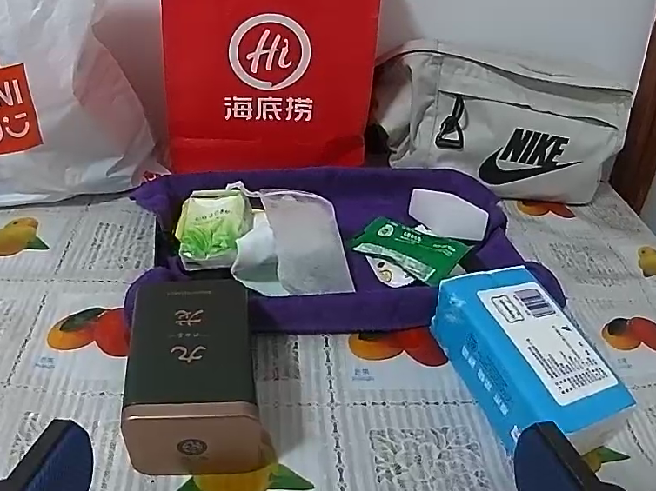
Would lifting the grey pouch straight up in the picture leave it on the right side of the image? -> yes
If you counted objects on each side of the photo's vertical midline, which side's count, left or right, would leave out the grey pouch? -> left
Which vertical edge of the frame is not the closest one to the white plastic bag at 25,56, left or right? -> right
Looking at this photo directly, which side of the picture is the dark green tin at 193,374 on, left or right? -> left
